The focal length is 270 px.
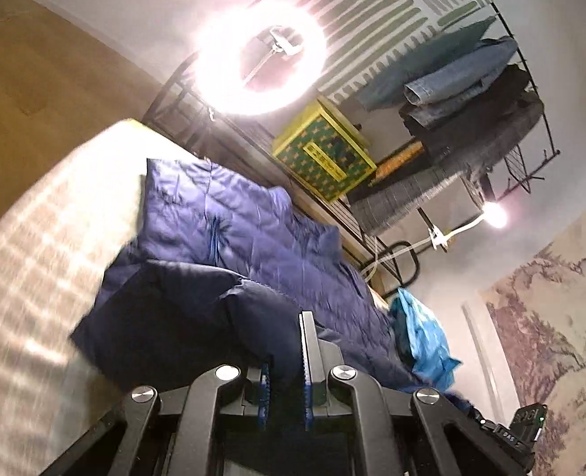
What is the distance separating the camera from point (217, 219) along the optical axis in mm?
429

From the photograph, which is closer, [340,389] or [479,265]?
[340,389]

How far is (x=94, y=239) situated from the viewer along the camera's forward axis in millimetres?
284

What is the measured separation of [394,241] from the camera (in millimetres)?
1720

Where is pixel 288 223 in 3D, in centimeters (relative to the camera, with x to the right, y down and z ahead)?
(-1.0, -3.1, 59.5)

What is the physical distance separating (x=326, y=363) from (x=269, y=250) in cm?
41.3

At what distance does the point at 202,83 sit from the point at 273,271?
38.0 cm

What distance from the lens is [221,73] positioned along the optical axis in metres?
0.459

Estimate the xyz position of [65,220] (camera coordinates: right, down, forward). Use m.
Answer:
(-0.284, -0.028, 0.262)

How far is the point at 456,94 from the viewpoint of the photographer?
697mm

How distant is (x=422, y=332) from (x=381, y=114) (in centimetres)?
93.6

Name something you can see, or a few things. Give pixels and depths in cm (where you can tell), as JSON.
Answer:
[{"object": "black metal rail", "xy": [251, 141], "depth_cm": 98.8}, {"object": "checked grey-and-cream bed cover", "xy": [15, 289]}]

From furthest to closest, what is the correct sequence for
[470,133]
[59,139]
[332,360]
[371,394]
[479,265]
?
1. [479,265]
2. [470,133]
3. [59,139]
4. [332,360]
5. [371,394]

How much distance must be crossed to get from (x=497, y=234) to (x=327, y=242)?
1.544 meters

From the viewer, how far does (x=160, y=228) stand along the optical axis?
33.4 cm

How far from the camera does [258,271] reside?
429mm

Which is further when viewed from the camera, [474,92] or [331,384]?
[474,92]

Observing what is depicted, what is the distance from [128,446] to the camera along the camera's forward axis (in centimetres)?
4.0
